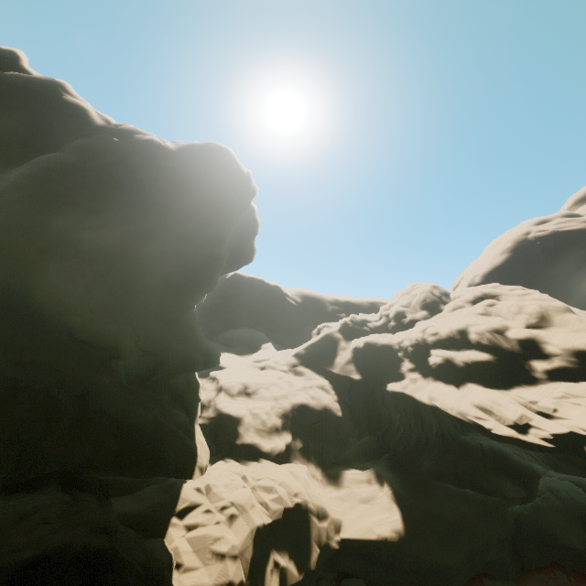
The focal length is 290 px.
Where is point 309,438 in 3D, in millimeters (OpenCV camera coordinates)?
(1536, 13907, 28078)

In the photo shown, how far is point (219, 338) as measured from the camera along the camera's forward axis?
47719 mm

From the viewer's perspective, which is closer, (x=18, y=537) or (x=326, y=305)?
(x=18, y=537)

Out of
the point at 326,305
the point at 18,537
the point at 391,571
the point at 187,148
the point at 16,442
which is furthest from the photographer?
the point at 326,305

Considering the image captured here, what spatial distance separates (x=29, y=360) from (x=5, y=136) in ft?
55.4

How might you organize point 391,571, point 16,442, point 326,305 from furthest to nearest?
point 326,305, point 391,571, point 16,442

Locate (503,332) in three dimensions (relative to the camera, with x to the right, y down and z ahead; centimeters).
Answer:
(1897, 360, 2645)

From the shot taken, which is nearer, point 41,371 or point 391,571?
point 41,371

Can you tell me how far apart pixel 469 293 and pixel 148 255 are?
35035 mm

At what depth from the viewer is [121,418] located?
12898mm

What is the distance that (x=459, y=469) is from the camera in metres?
23.5

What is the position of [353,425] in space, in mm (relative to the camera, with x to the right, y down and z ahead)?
(6988, 15184, 33625)

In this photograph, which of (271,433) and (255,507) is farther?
(271,433)

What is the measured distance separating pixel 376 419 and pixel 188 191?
97.0 feet

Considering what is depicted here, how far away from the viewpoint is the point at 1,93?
19.5 meters

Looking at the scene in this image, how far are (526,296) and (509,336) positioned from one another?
22.8 ft

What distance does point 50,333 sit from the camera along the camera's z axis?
12.9m

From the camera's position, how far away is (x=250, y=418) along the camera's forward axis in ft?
86.3

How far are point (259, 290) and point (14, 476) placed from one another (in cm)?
5083

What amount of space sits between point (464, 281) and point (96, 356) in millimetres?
85385

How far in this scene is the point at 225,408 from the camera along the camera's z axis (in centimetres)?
2628

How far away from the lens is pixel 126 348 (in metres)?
14.7

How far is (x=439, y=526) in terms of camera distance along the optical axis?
73.9 ft
